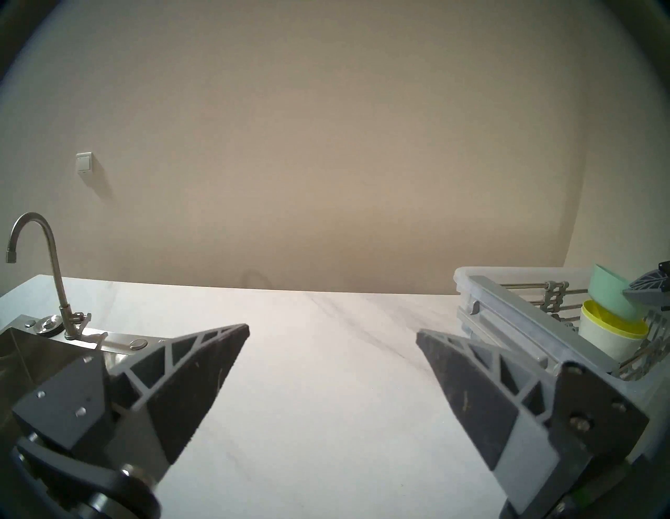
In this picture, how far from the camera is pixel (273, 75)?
about 31.4 inches
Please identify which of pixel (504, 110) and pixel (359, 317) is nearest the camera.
pixel (359, 317)
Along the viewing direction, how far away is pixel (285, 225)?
about 38.6 inches
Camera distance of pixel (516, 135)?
about 37.2 inches
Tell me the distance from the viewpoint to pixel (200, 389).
about 3.0 inches
